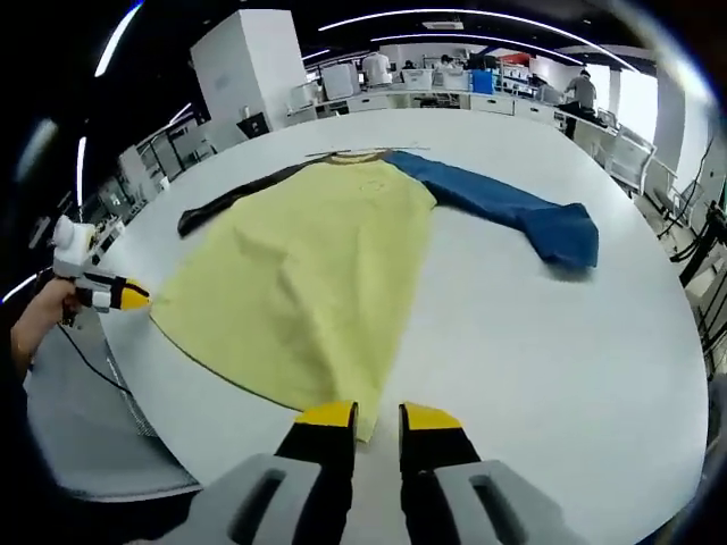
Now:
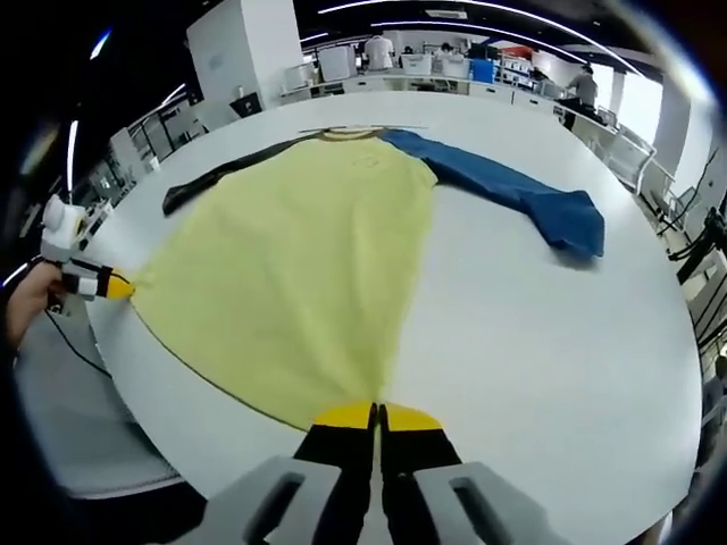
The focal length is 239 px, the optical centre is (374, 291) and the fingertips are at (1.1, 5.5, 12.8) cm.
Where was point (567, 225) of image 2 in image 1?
[560, 239]
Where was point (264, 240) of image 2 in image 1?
[277, 258]
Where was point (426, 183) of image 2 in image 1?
[426, 204]
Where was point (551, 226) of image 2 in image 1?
[545, 241]
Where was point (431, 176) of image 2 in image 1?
[430, 198]
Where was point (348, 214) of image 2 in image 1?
[354, 234]
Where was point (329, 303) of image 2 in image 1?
[338, 317]
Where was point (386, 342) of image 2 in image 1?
[387, 350]
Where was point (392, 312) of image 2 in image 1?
[393, 323]
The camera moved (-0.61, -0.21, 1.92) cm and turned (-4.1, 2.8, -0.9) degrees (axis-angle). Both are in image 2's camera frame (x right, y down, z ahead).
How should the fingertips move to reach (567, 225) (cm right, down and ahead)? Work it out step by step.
Match in image 1: (560, 239)
Lens distortion: too large to triangulate
Estimated depth: about 17.0 cm
Right of the camera: about 18.8 cm
Down from the camera: about -6.4 cm
From the fingertips = (right, down, depth) - fingertips = (18.8, -6.4, 17.0) - (1.1, 5.5, 12.8) = (17.7, -11.9, 4.2) cm
Is that point where the fingertips would close? no
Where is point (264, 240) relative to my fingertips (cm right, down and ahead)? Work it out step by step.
Match in image 1: (277, 258)
Lens distortion: small
Without the rotation = (277, 258) rotated by (4.1, -2.8, 0.9) degrees = (262, 238)
Shift in x = 262 - 264 = -2 px, too small to triangulate
Estimated depth: about 20.0 cm
Right of the camera: about -10.1 cm
Down from the camera: about -4.7 cm
From the fingertips = (right, down, depth) - fingertips = (-10.1, -4.7, 20.0) - (1.1, 5.5, 12.8) = (-11.2, -10.2, 7.2) cm
Is that point where the fingertips would close? no
